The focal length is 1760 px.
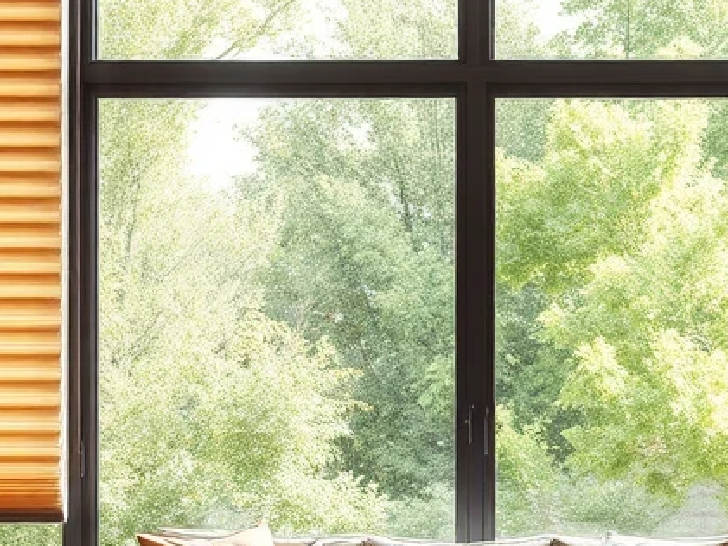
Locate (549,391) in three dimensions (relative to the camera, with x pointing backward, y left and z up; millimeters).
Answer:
(-5694, -603, -385)

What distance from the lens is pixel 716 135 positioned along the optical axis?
5.69 metres

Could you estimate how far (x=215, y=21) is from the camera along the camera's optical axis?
5.87m

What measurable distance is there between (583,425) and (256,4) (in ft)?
5.72

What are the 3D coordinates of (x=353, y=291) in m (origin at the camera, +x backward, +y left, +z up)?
(-5.75, 0.03, -0.06)

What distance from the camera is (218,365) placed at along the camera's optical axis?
18.9 feet

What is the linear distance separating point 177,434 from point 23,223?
2.74 feet

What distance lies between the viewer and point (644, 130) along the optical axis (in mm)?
5712

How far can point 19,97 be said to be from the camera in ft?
19.0

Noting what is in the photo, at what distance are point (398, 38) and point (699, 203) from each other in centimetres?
112

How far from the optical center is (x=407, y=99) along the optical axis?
5803mm

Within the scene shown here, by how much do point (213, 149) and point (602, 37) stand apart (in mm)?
1323

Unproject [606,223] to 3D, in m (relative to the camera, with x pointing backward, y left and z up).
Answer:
(-5.71, -0.79, 0.16)

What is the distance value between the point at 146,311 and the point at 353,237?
719mm

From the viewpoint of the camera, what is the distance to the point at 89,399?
19.1 feet

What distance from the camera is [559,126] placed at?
18.9 feet

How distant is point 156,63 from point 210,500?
4.71 ft

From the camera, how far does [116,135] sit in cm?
588
